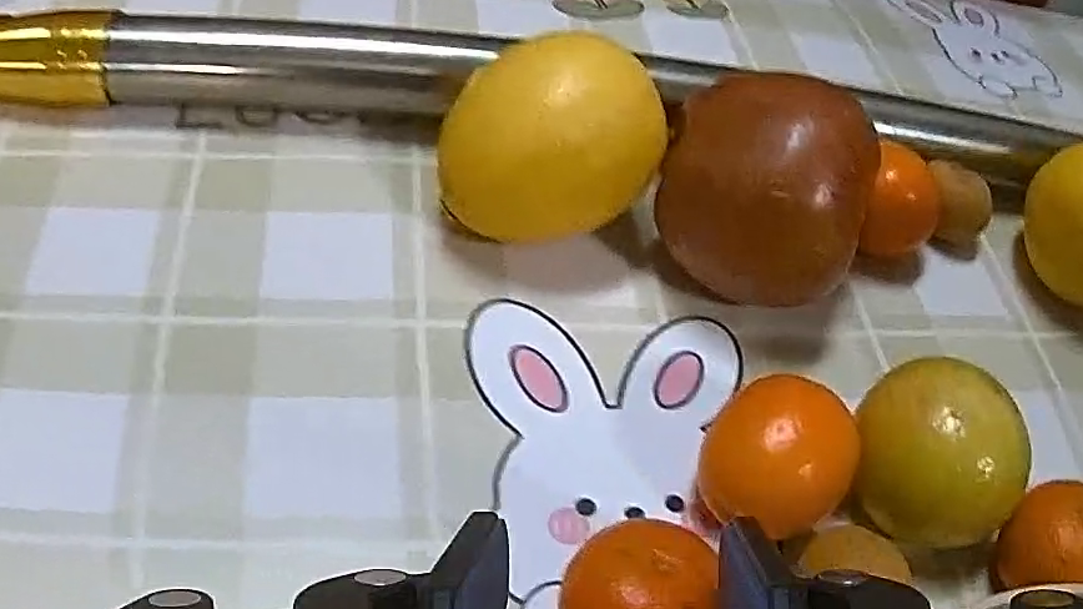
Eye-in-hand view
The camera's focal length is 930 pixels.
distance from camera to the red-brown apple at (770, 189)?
about 225 millimetres
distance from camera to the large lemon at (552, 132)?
about 222 millimetres
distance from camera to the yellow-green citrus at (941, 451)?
about 199 millimetres
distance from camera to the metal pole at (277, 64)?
about 251 millimetres
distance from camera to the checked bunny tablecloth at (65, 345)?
about 197 millimetres
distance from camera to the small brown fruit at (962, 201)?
about 288 millimetres
